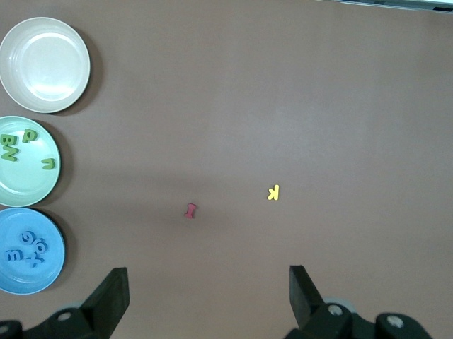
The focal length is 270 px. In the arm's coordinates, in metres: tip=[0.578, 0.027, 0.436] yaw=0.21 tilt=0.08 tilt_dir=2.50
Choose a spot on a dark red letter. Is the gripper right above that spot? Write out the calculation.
Dark red letter: pixel (190, 210)
Going straight down, the gripper lands at: (232, 187)
Offset right in the picture ≈ -0.094 m
Offset up in the picture ≈ -0.052 m
Picture right, in the arm's axes = (cos(yaw), sin(yaw)) = (cos(0.21), sin(0.21)) = (0.978, 0.208)
Picture up, in the arm's axes = (-sin(yaw), cos(yaw)) = (-0.208, 0.978)
Move = offset right * picture right + offset up * picture up = -0.094 * (0.978, 0.208) + (-0.052) * (-0.208, 0.978) = (-0.081, -0.070) m
New position = tip + move = (0.578, 0.027) + (-0.081, -0.070) = (0.497, -0.043) m
Distance to move = sqrt((-0.081)^2 + (-0.070)^2) = 0.107 m
Lined up (within 0.02 m)? 0.107 >= 0.02, so no
